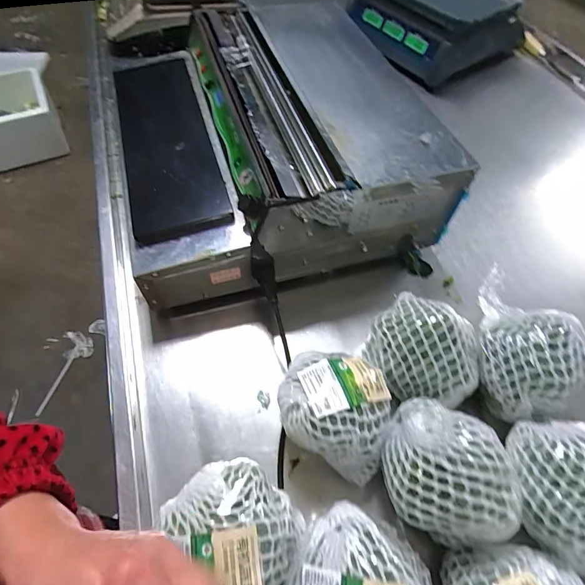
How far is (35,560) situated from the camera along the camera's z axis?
0.221m

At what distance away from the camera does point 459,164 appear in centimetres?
47.0

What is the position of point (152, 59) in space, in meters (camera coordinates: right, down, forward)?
(-0.265, -0.443, 0.707)

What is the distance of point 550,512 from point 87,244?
1.568 m

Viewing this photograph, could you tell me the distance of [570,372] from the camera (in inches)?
15.42

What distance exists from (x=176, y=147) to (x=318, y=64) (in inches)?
12.19

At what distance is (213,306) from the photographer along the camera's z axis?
1.732 ft

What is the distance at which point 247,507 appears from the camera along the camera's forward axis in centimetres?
32.7

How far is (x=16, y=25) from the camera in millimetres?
1861

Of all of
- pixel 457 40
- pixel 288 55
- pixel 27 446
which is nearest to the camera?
pixel 27 446

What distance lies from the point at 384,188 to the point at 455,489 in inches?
12.65

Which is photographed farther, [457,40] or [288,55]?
[457,40]

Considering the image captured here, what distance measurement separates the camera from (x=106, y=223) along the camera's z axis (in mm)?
562

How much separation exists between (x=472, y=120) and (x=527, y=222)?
0.292 meters

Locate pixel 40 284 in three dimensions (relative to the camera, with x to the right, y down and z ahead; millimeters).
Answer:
(-873, -27, 1296)

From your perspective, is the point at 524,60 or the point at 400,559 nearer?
the point at 400,559

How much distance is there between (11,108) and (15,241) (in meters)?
0.556

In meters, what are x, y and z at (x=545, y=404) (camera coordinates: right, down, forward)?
(0.261, 0.115, 0.399)

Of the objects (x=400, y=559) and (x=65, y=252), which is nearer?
(x=400, y=559)

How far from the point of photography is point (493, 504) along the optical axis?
0.321 meters

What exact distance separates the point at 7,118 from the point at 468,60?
170.7 centimetres

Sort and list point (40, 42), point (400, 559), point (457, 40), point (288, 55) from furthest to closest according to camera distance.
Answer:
point (40, 42), point (457, 40), point (288, 55), point (400, 559)

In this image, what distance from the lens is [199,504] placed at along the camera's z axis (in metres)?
0.331
